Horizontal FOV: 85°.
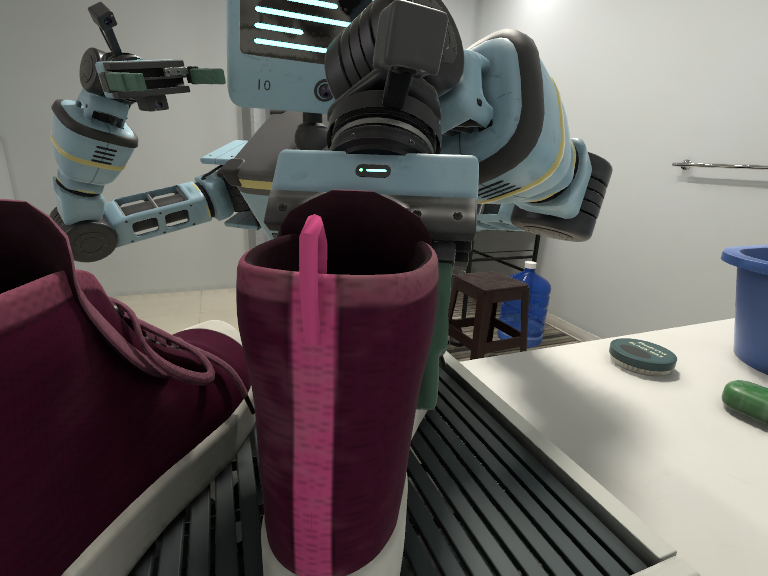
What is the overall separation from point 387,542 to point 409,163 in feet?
0.572

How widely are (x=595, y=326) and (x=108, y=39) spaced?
2619 mm

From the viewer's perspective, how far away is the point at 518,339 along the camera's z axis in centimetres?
216.9

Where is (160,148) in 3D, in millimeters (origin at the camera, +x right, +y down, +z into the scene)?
(-1536, -959, 2862)

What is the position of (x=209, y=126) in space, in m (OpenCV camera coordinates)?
(-1.228, -1.136, 2.929)

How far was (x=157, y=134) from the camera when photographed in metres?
2.831

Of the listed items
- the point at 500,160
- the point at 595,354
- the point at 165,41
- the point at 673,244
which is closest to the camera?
the point at 500,160

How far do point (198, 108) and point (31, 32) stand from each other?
0.940 metres

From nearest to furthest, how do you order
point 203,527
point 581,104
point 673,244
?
point 203,527, point 673,244, point 581,104

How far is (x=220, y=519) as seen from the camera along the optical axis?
203 millimetres

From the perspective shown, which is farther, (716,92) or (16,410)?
(716,92)

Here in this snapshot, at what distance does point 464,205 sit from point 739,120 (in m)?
2.231

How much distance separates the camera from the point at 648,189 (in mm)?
2152

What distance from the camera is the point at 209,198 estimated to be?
0.930 meters

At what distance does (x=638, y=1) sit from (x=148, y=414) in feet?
9.321

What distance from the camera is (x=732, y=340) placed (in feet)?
2.169

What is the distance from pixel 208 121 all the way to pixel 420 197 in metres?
3.180

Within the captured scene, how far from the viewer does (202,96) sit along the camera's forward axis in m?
2.861

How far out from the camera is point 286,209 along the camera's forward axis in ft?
0.724

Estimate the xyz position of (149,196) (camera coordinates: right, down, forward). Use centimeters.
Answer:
(-50.3, -19.6, 89.3)

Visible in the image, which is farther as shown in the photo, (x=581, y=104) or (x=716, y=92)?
(x=581, y=104)

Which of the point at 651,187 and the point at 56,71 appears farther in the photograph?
the point at 56,71

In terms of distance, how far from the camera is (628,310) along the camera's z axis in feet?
7.580
